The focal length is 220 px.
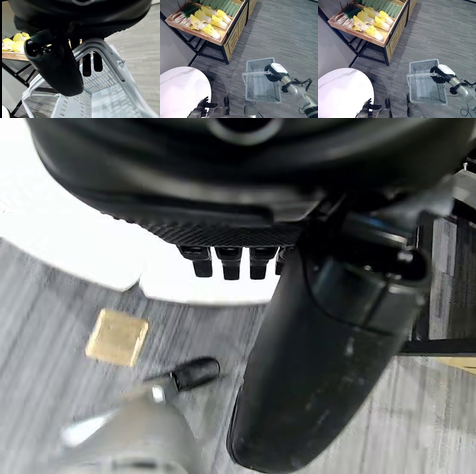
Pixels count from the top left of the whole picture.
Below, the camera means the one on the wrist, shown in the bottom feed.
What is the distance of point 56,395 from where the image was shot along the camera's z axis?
54.0cm

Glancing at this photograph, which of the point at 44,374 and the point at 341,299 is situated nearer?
the point at 341,299

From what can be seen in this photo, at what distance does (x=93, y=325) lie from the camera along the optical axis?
1.907 ft

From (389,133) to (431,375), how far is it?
3.304 ft

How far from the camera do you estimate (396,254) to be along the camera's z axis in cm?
4.9

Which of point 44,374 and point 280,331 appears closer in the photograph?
point 280,331

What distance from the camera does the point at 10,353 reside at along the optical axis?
0.53 meters

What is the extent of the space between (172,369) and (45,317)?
340mm

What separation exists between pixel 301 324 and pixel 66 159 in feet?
0.20

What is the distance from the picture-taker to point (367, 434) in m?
0.71

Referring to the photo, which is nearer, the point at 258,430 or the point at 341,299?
the point at 341,299

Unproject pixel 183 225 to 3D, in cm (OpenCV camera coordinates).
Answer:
(-2.0, -2.4, 6.8)

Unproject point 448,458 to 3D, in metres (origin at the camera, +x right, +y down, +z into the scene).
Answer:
(0.671, 0.516, 0.759)

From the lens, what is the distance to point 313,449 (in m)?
0.07

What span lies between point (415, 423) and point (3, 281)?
126.5cm

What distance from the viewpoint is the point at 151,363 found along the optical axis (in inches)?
23.35

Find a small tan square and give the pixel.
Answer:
[116,337]

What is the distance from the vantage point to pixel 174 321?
2.046ft
